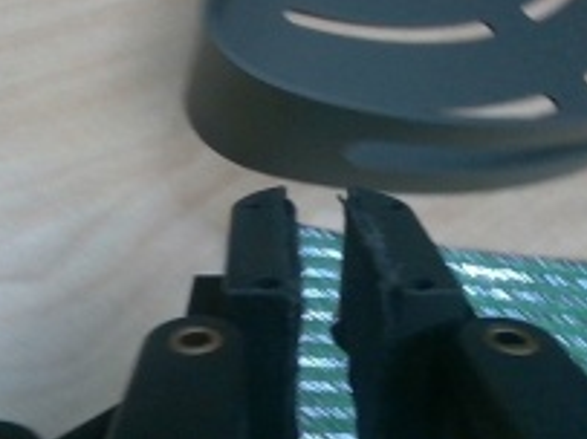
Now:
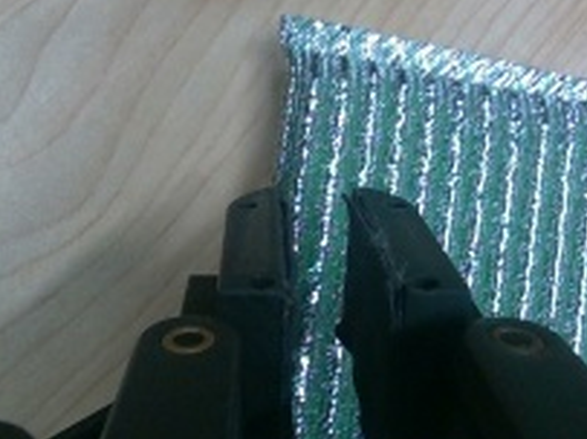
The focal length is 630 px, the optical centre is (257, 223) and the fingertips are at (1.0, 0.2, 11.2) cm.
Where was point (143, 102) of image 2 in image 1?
[149, 292]
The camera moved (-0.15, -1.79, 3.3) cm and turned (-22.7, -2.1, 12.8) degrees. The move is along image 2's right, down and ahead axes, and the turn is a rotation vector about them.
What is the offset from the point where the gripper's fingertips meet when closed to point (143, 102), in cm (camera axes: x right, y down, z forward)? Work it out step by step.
In image 1: (149, 292)
Lens distortion: small
Without the rotation = (149, 292) rotated by (22.7, 2.1, -12.8) degrees = (160, 60)
Parallax in y = 60 − 102 = -42 px
Pixels from centre = 60 − 223 = -163 px
Depth = (focal length × move down − pixels from centre × move ahead) ÷ parallax = (630 × (-1.79) − (-163) × 3.3) ÷ (-42) = (-1127.7 − (-537.9)) ÷ (-42) = -589.8 ÷ (-42) = 14.0 cm
Right of the camera = (x − centre x) × depth ÷ focal length = (143 − 257) × 14.0 ÷ 630 = -2.5 cm
Down from the camera = (y − centre y) × depth ÷ focal length = (102 − 223) × 14.0 ÷ 630 = -2.7 cm
Offset = (right, down, depth) − fingertips = (-2.5, -2.7, 14.0) − (1.0, 0.2, 11.2) = (-3.5, -2.9, 2.8) cm
Would the fingertips close on that exact spot? no
